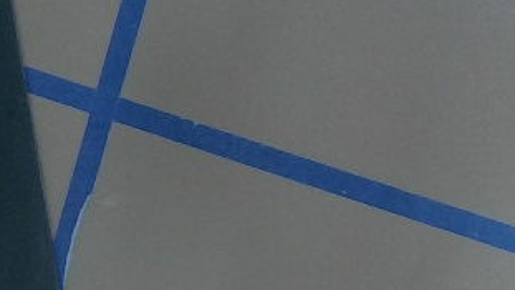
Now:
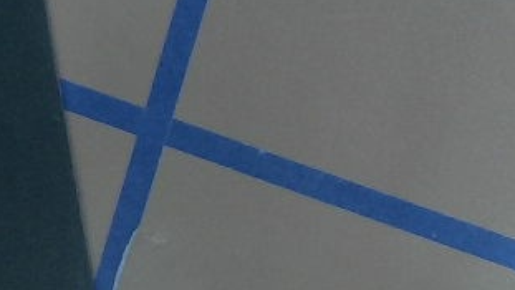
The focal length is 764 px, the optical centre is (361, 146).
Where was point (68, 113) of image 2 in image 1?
[31, 96]
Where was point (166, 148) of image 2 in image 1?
[115, 123]
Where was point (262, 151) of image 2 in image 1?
[196, 124]
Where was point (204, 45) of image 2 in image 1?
[146, 35]
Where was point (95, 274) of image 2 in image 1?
[53, 235]
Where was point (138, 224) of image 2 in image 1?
[91, 191]
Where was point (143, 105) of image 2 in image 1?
[94, 86]
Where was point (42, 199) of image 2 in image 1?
[8, 171]
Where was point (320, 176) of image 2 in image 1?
[246, 143]
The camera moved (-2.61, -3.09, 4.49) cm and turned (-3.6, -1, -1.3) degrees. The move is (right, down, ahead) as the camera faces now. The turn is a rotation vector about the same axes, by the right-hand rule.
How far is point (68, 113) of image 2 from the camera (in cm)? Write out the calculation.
In image 1: (31, 96)
Lens distortion: small
With the camera's turn undone = (31, 96) rotated by (3.6, 1, 1.3) degrees = (46, 41)
Disparity in y = 41 − 113 = -72 px
Pixels from centre = 41 − 146 = -105 px
Depth = (focal length × move down − pixels from centre × move ahead) / disparity = (764 × (-3.09) − (-105) × 4.49) / (-72) = (-2360.76 − (-471.45)) / (-72) = -1889.31 / (-72) = 26.2 cm
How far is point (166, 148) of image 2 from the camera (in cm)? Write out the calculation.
In image 1: (115, 123)
Lens distortion: small
With the camera's turn undone = (115, 123) rotated by (3.6, 1, 1.3) degrees = (130, 70)
Disparity in y = 70 − 148 = -78 px
Pixels from centre = 70 − 146 = -76 px
Depth = (focal length × move down − pixels from centre × move ahead) / disparity = (764 × (-3.09) − (-76) × 4.49) / (-78) = (-2360.76 − (-341.24)) / (-78) = -2019.52 / (-78) = 25.9 cm
